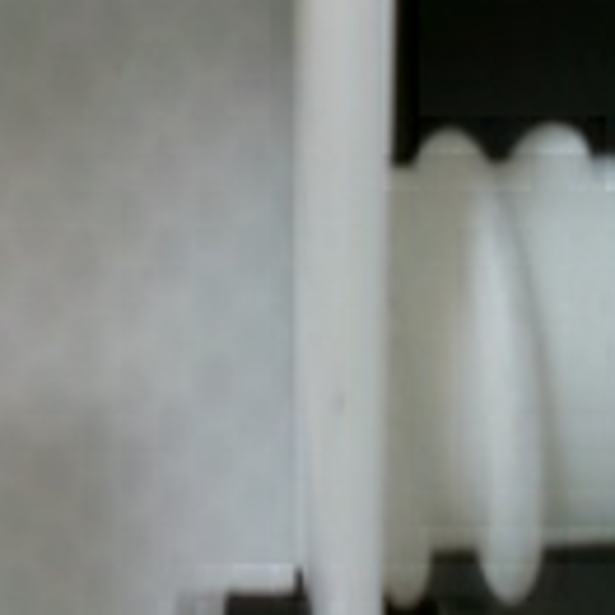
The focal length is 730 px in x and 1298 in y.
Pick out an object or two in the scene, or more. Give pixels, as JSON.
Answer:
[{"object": "thin white wall", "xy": [347, 165]}]

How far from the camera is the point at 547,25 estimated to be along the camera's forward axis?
0.327 ft

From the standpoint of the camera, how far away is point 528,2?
9.9cm

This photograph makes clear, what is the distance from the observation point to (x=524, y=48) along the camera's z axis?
0.329 ft

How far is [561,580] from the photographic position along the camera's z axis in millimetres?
114

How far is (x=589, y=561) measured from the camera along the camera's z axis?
0.375 feet

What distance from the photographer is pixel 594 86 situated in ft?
0.334
